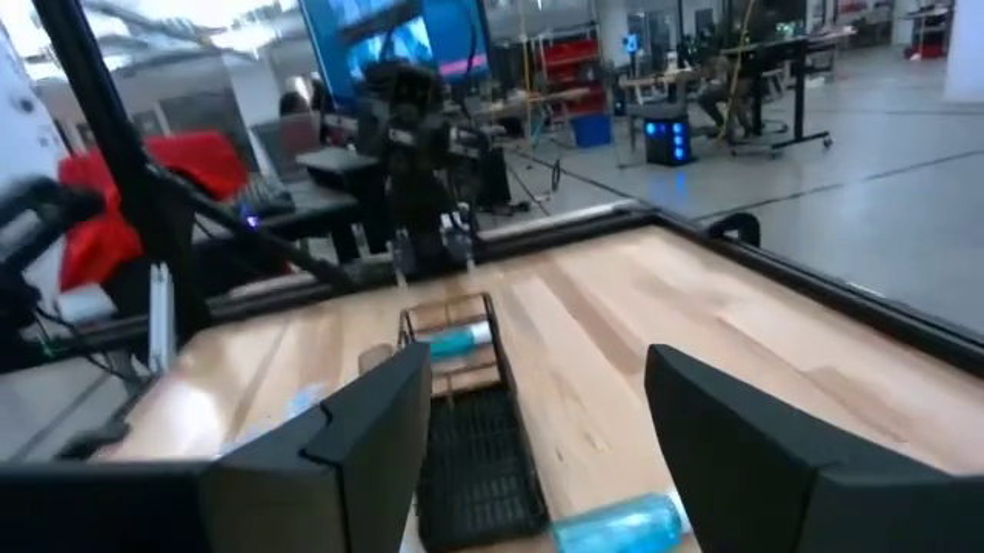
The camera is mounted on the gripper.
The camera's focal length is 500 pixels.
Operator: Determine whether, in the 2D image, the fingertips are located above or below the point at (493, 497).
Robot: above
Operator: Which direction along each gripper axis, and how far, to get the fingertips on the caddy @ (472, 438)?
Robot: left by 1.0 in / down by 7.6 in / forward by 8.6 in
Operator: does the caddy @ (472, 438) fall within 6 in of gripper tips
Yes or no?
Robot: no
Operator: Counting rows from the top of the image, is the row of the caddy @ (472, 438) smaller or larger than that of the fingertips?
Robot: larger
